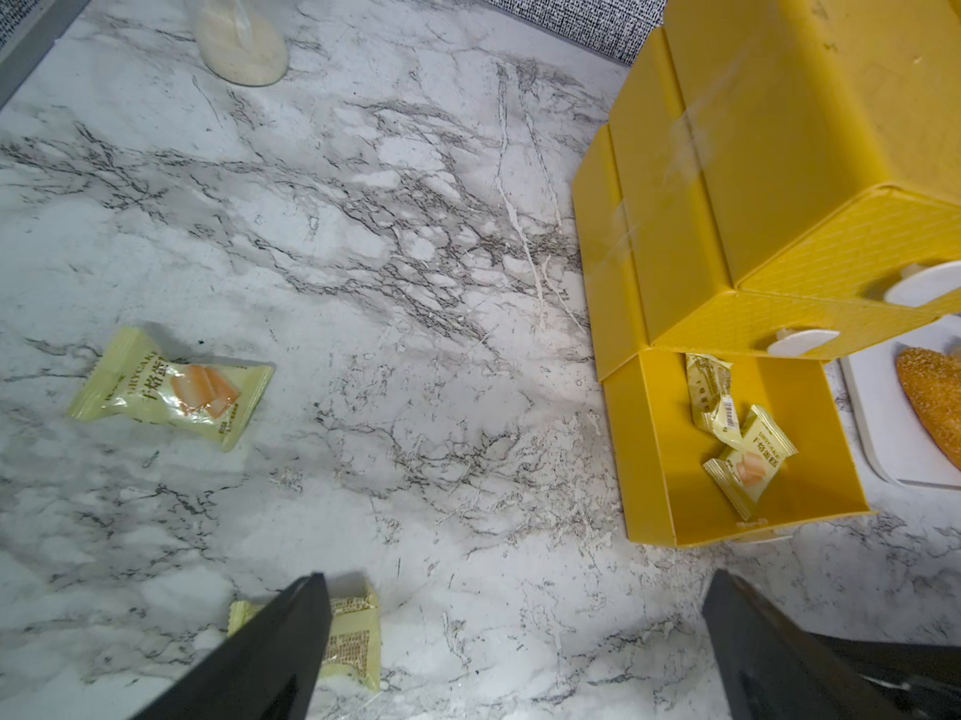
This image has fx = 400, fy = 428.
How big is the sideways gap from the hand to the pale yellow packet seen at (200, 398), and which way?
A. right 18 centimeters B. left 18 centimeters
Answer: B.
Tell me whether the jaws would still fall short of the bottom drawer seen at (789, 391) once pushed 46 centimeters along their axis.
A. No B. Yes
Answer: A.
How far apart sideways are the gripper tips and the bottom drawer seen at (789, 391), and in what direction?
A. left 25 centimeters B. right 25 centimeters
Answer: B.
How far ahead of the fingertips is the pale yellow packet seen at (200, 398), measured along the gripper's pointing direction?
A. 10 centimeters B. 28 centimeters C. 14 centimeters D. 19 centimeters
Answer: C.
